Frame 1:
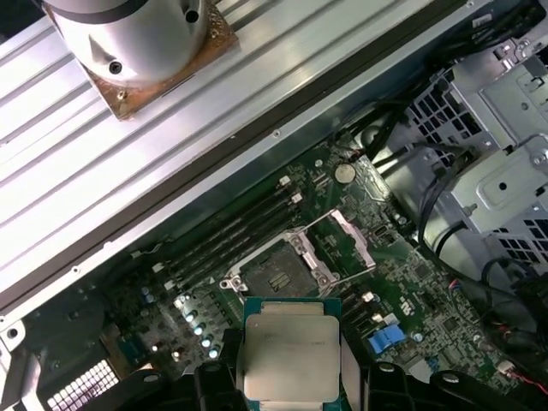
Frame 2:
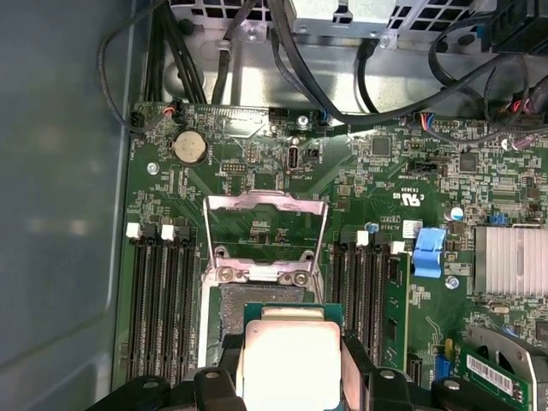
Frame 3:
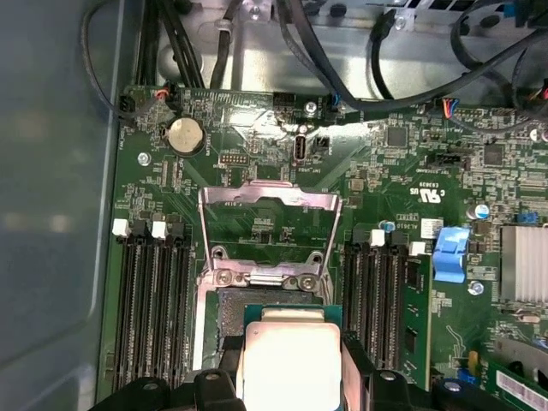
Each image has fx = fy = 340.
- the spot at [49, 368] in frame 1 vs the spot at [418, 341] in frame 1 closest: the spot at [49, 368] in frame 1
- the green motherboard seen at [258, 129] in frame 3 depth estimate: 20 centimeters
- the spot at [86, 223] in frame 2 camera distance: 18 centimeters
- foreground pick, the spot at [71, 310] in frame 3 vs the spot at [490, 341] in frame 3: the spot at [71, 310] in frame 3
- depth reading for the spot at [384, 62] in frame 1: 19 centimeters
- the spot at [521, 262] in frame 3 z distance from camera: 18 centimeters
